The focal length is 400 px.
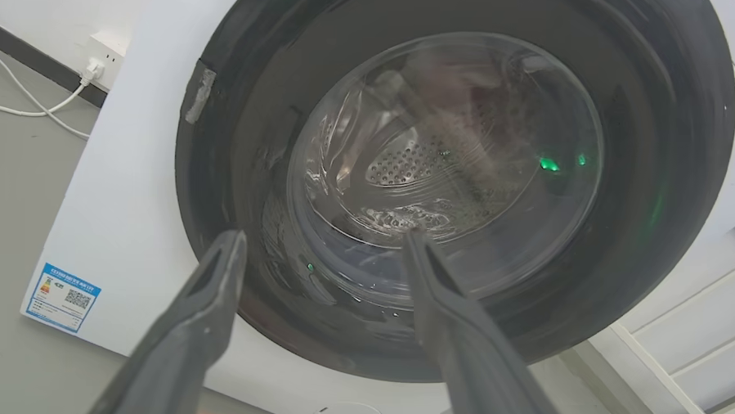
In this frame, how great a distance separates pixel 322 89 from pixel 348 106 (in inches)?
1.88

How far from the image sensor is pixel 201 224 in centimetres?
38.6

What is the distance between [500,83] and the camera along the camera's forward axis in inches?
15.44

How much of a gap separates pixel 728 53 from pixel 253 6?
37.4cm

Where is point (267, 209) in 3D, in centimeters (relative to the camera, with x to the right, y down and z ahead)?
(-10.3, 0.2, 40.7)

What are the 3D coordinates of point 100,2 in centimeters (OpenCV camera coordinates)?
(-60.4, -46.6, 85.0)

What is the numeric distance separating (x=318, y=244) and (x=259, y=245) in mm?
76

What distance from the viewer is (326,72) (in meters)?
0.345

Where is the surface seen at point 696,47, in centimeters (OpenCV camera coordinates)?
(26.4, -12.9, 33.4)

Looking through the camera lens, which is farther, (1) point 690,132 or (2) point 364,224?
(2) point 364,224

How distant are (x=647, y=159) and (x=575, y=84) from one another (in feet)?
0.329

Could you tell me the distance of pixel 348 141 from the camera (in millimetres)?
435

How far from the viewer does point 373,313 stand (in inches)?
19.25

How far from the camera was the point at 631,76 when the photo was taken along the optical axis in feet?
1.149

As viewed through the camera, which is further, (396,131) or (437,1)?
(396,131)

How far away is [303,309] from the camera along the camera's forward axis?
0.464 metres

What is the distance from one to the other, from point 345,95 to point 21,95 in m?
0.887

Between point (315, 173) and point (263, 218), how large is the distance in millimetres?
76

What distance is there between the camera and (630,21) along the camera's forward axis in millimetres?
328

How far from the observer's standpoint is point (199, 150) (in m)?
0.348
